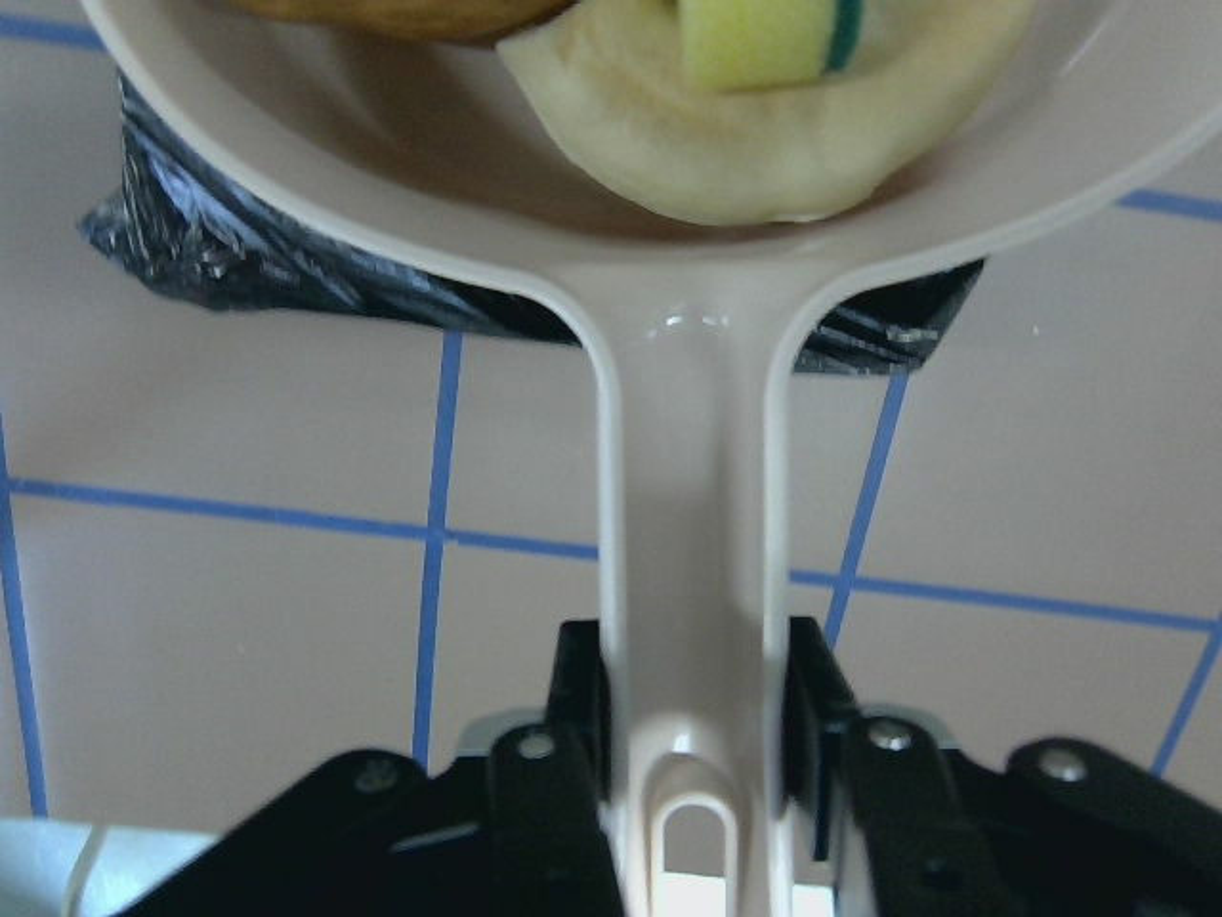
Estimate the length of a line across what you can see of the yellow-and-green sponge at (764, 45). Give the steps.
Real size ≈ 3.6 cm
Edge pixels: (682, 45), (858, 45)
Apparent size = 858 − 682 = 176 px
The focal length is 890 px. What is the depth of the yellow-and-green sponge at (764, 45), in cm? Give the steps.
Depth = focal length × real size / apparent size = 890 × 3.6 / 176 = 18.2 cm
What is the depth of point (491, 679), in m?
0.51
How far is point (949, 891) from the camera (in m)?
0.08
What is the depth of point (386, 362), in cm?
44.7
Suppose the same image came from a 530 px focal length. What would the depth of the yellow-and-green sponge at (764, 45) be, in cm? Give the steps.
Depth = focal length × real size / apparent size = 530 × 3.6 / 176 = 10.8 cm
